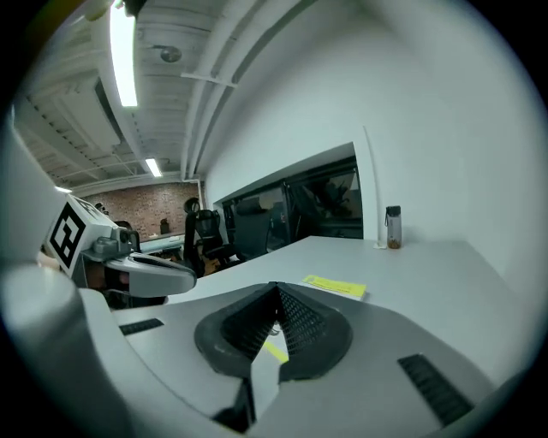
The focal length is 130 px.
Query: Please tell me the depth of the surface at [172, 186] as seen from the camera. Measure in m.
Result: 3.396 m.
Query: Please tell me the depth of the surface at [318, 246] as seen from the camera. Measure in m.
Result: 0.726 m.
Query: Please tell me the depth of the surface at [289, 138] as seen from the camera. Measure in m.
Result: 1.011 m.
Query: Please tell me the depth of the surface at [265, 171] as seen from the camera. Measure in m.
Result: 1.342 m.
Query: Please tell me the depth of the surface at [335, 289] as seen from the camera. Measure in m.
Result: 0.312 m.
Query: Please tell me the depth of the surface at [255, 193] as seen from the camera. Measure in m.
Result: 2.178 m.
